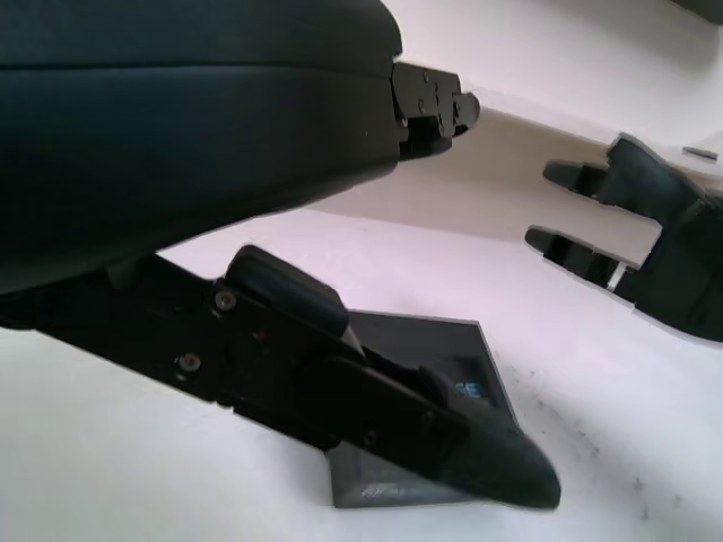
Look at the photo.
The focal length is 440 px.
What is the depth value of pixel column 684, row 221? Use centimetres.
25.2
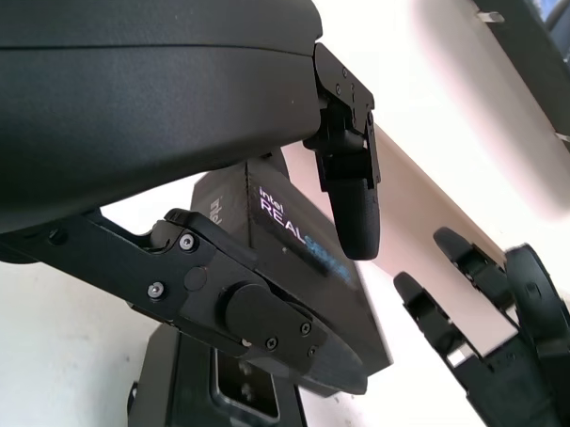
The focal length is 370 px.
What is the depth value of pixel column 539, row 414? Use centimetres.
21.7
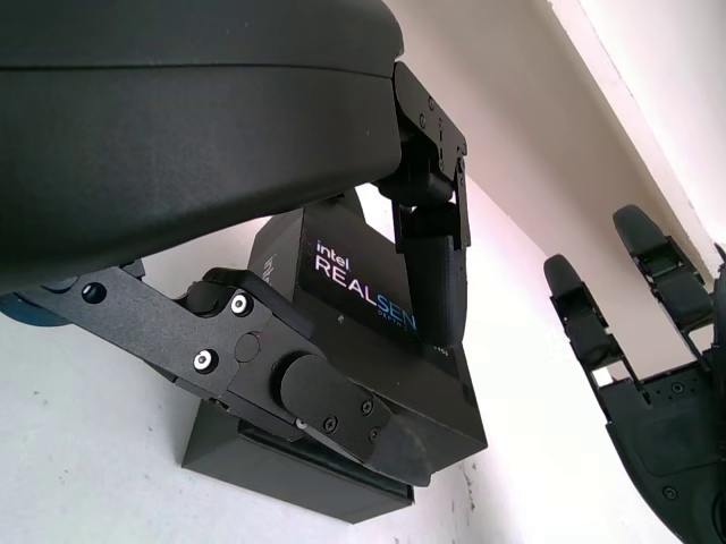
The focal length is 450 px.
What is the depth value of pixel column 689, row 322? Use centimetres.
24.0
